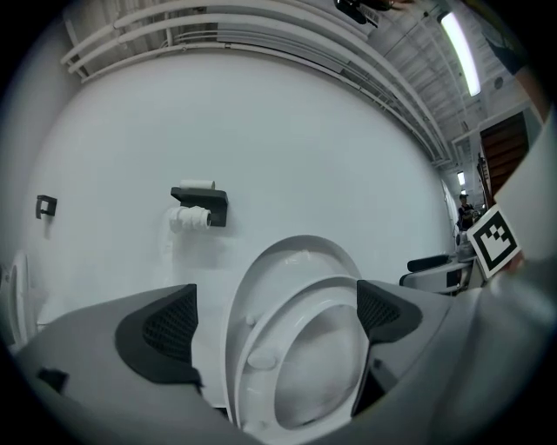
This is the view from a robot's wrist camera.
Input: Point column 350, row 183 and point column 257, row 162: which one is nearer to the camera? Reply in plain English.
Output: Point column 257, row 162, it seems.
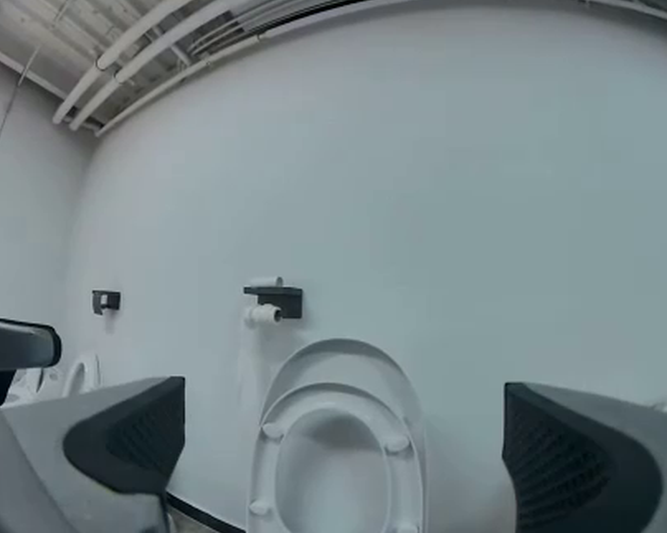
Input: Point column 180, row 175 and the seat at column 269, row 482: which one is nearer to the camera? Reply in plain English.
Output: The seat at column 269, row 482, it seems.
